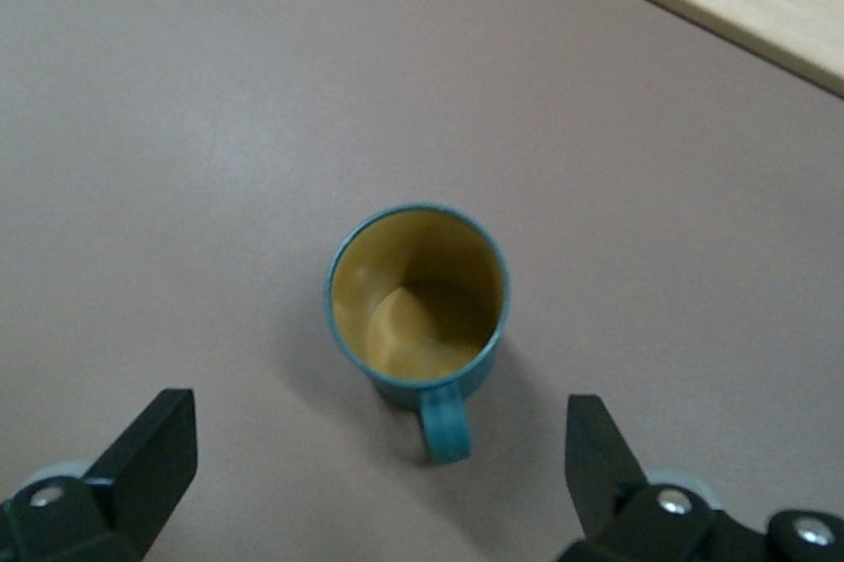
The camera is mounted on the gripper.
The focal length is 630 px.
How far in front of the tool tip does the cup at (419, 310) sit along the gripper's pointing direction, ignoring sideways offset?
~202 millimeters
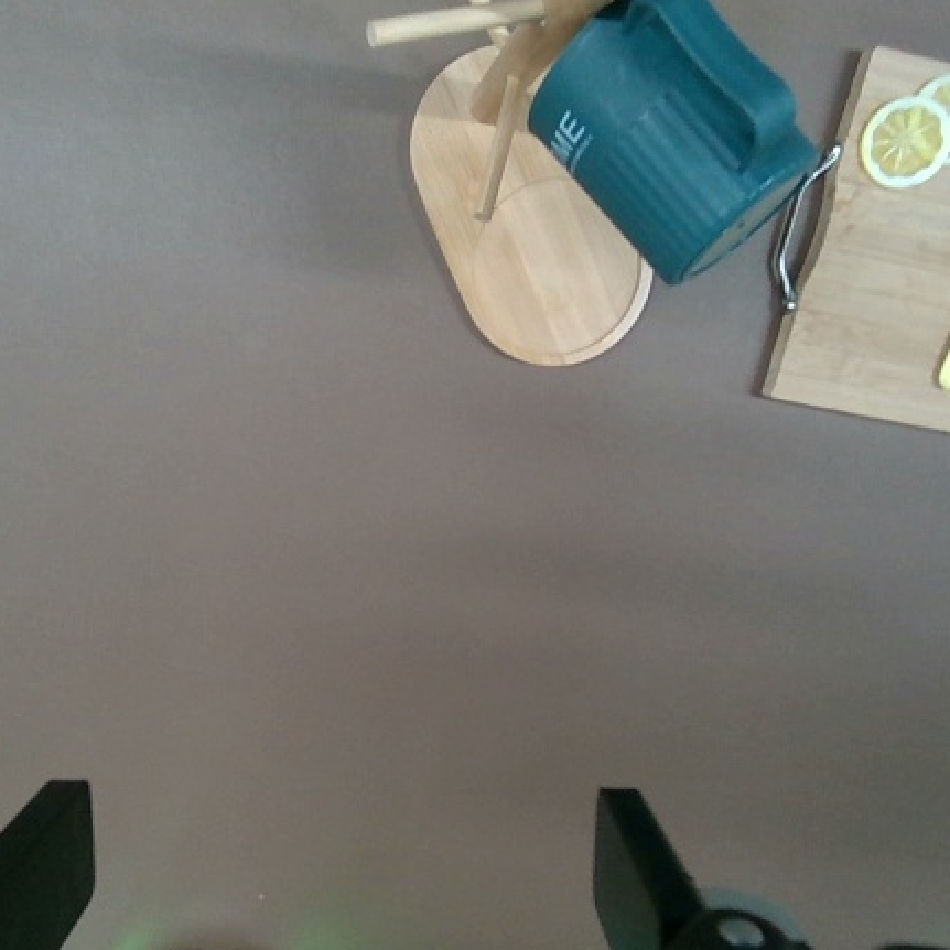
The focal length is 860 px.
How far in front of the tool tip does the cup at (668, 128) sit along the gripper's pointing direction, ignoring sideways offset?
~184 millimeters
